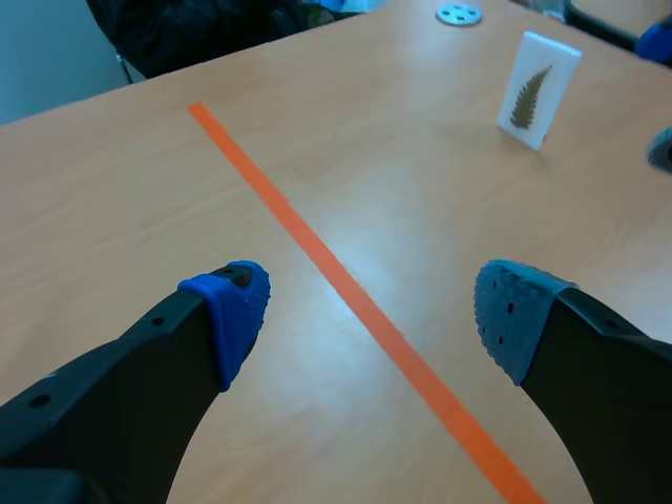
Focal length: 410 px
[INFO] Euclidean distance the spot at pixel [14, 377] to the fern-like compound leaf near [538, 88]: 53.4 centimeters
[INFO] more distant: the spot at pixel [600, 282] or the fern-like compound leaf near [538, 88]: the fern-like compound leaf near [538, 88]
[INFO] depth offset the spot at pixel [468, 327] relative to the spot at pixel [501, 458]: 5.5 centimeters
[INFO] Euclidean distance the spot at pixel [501, 458] to the spot at pixel [98, 202]: 42.1 centimeters
[INFO] the spot at pixel [200, 334] to the spot at pixel [468, 327] straight line: 26.8 centimeters
[INFO] the spot at pixel [14, 377] depth value: 30.8 centimeters
